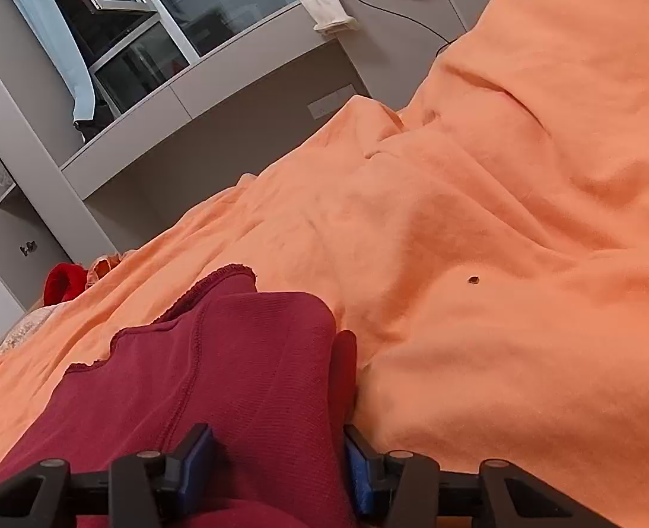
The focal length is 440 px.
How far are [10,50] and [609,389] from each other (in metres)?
2.620

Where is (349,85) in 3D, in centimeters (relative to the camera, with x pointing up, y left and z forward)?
(90.3, -14.0, 209.0)

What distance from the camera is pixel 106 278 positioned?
611 millimetres

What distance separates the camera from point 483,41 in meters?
0.355

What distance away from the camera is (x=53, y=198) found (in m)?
1.851

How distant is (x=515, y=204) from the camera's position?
0.218 m

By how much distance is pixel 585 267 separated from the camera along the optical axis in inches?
6.51

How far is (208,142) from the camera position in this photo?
223.9 centimetres

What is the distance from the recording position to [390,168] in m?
0.282

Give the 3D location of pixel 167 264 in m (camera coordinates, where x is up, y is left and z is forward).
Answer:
(0.002, 0.191, 0.517)

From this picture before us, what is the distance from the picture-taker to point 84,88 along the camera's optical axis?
1.902 meters

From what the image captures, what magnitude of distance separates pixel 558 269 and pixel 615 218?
45 mm

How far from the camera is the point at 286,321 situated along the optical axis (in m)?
0.169

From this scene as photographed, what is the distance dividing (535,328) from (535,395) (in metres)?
0.035

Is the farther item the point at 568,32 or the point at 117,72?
the point at 117,72

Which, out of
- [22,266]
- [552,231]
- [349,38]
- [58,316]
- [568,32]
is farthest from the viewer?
[22,266]

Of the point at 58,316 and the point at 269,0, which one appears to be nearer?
the point at 58,316

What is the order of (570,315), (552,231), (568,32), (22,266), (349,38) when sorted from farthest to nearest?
(22,266), (349,38), (568,32), (552,231), (570,315)

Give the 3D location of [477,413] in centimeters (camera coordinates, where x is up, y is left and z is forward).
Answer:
(-4.4, -4.8, 12.4)

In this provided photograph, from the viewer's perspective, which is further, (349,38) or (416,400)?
(349,38)

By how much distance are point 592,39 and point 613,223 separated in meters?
0.156

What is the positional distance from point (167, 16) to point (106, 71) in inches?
20.37

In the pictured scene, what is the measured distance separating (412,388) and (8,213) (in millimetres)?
2550
